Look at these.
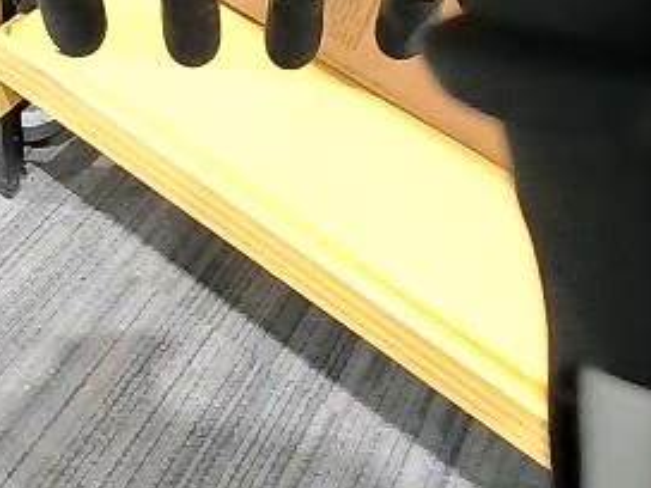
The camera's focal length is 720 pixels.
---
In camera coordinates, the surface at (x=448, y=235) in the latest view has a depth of four hundred eighty-one millimetres.
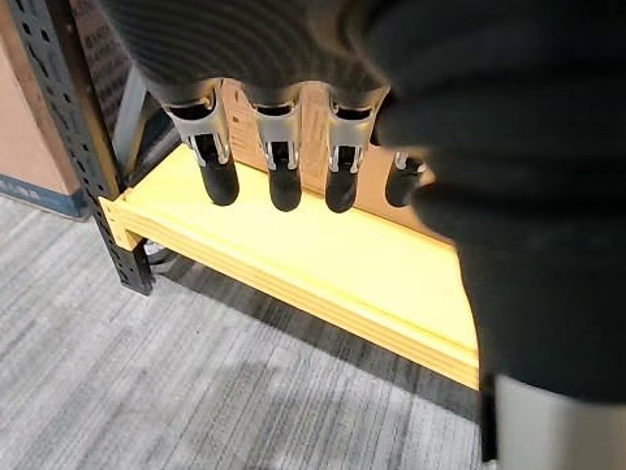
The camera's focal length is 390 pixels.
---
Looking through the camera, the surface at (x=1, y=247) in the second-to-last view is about six hundred forty-two millimetres away.
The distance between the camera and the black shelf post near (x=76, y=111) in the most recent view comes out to four hundred fifty-eight millimetres.
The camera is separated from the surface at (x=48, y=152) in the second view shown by six hundred forty-two millimetres.
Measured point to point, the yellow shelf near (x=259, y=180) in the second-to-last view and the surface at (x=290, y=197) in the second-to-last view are twenty-four millimetres apart.
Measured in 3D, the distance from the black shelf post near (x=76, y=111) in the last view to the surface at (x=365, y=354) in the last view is five hundred twenty-five millimetres.
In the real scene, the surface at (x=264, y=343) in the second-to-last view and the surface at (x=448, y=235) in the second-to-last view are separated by two hundred forty-eight millimetres, point to point.
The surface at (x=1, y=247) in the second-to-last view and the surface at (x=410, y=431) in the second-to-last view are four hundred two millimetres apart.
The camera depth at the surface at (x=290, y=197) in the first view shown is four hundred seventy-two millimetres.
